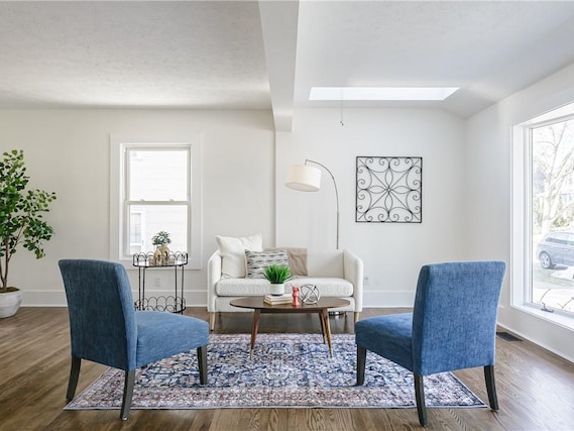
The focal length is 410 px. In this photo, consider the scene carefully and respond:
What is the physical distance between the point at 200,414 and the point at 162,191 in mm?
3544

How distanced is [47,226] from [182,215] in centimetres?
159

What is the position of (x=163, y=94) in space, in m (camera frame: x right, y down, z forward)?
(-1.38, -1.36, 4.59)

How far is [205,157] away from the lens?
525 centimetres

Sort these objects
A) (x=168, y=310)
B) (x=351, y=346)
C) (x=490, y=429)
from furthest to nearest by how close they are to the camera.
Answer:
1. (x=168, y=310)
2. (x=351, y=346)
3. (x=490, y=429)

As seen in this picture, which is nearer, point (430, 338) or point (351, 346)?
point (430, 338)

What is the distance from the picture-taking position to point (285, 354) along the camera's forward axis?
3309 mm

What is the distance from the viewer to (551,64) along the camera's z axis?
11.1 feet

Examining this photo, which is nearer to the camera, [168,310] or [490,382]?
[490,382]

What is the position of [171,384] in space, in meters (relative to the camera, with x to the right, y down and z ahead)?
(-0.77, 1.13, 2.73)

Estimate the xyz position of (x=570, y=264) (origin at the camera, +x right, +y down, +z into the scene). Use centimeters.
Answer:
(250, 44, 362)

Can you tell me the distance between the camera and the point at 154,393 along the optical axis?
2595 mm

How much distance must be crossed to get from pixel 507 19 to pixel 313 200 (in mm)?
2915

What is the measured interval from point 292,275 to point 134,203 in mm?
2324

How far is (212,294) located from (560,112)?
11.8 ft

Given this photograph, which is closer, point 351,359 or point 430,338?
point 430,338

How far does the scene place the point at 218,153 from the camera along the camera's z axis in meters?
5.26

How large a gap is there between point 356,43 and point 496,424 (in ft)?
9.14

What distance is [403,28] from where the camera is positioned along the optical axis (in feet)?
9.86

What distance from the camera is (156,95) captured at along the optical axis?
15.2 feet

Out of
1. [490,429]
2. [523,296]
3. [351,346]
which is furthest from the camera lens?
[523,296]

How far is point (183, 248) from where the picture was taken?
5315 millimetres

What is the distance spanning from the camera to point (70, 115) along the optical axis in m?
5.26
